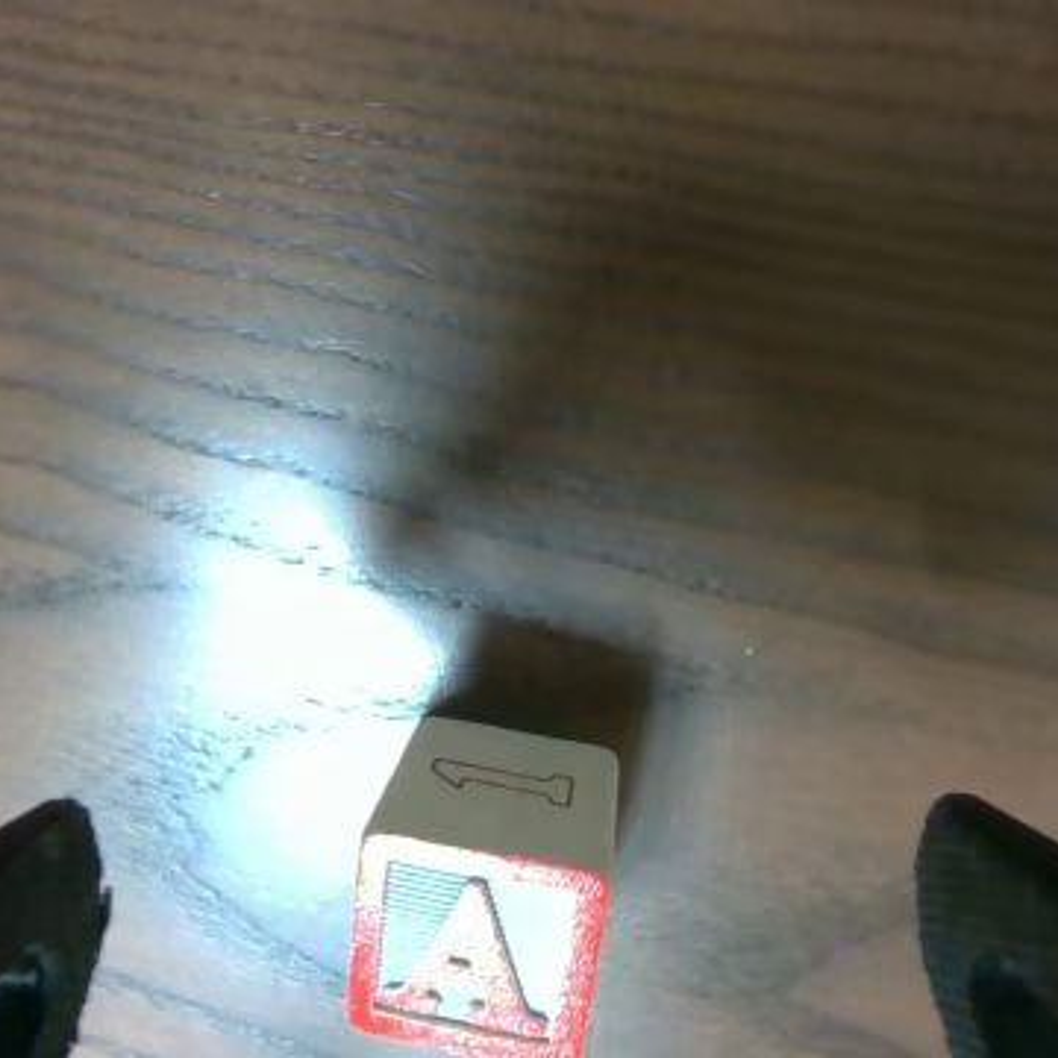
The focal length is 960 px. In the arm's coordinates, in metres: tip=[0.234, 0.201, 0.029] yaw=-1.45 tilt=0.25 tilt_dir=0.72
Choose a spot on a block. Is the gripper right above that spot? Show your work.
Block: pixel (489, 841)
Spot straight below the gripper: (539, 703)
Error right in the picture: about -0.004 m
Error up in the picture: about -0.006 m
Picture right, in the arm's axes = (cos(yaw), sin(yaw)) = (cos(-1.45), sin(-1.45)) = (0.121, -0.993)
Picture up, in the arm's axes = (-sin(yaw), cos(yaw)) = (0.993, 0.121)
Move = error right * picture right + error up * picture up = -0.004 * (0.121, -0.993) + (-0.006) * (0.993, 0.121) = (-0.006, 0.003) m
New position = tip + move = (0.234, 0.201) + (-0.006, 0.003) = (0.228, 0.204) m
Length of the move = sqrt((-0.006)^2 + 0.003^2) = 0.007 m
Lined up (within 0.02 m)? 0.007 < 0.02, so yes
